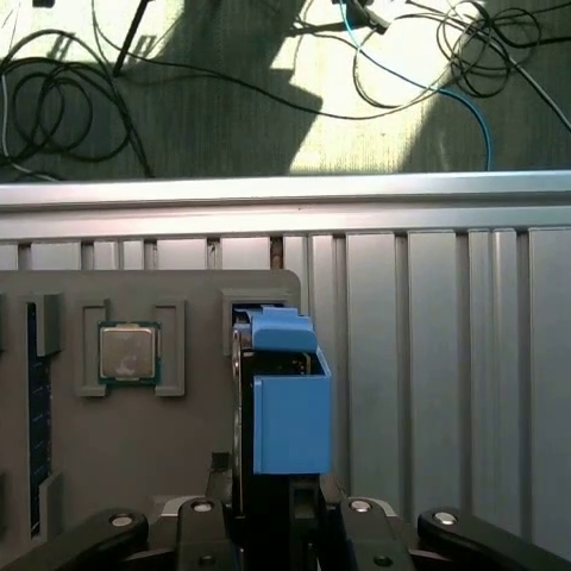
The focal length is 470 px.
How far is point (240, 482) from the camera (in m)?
0.124
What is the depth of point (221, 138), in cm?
112.3
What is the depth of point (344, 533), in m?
0.100
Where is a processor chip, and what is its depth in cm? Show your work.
Location: (127, 357)
Endpoints: (129, 322), (129, 383)
Apparent size = 383 − 322 = 61 px
True size ≈ 3.6 cm
Depth = focal length × true size ÷ apparent size = 470 × 3.6 ÷ 61 = 27.7 cm
